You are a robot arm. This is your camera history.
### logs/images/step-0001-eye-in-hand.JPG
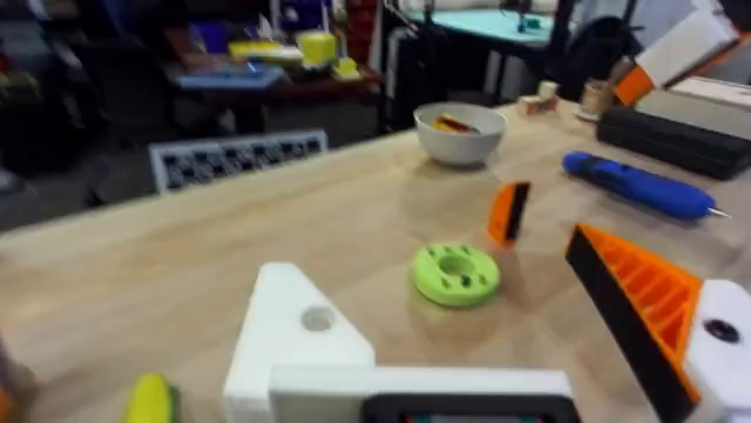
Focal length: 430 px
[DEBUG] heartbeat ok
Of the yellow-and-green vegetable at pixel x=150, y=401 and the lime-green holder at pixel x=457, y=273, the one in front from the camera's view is the yellow-and-green vegetable.
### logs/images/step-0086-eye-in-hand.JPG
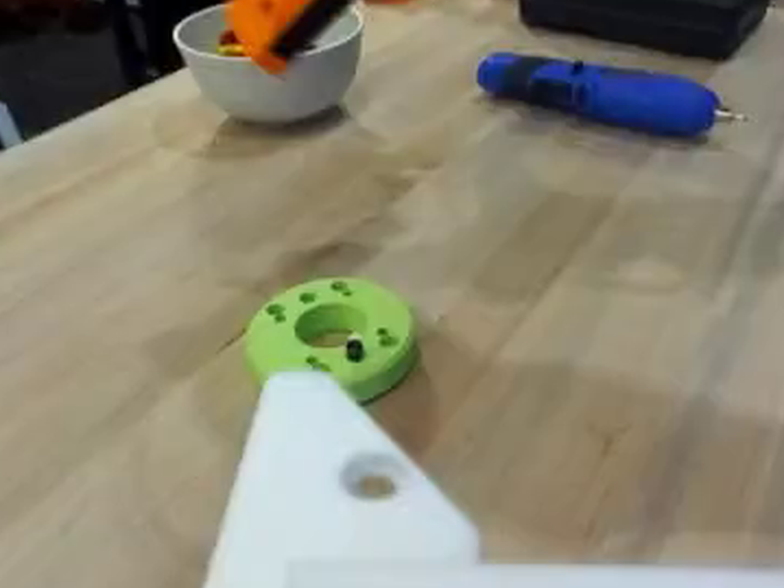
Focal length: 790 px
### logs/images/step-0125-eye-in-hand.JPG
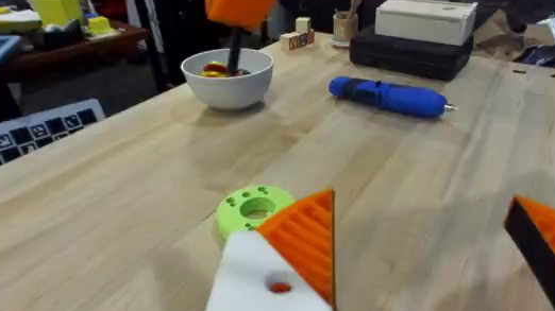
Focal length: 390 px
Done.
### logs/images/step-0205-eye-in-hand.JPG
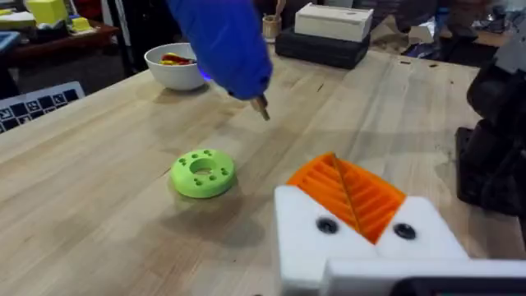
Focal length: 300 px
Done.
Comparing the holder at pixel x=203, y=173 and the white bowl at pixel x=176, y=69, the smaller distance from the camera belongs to the holder.
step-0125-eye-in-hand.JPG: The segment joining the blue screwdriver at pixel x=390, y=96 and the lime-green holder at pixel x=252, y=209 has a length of 329 mm.
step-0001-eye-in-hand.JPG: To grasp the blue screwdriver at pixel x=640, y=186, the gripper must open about 47 mm.
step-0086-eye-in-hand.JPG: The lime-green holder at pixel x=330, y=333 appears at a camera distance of 439 mm.
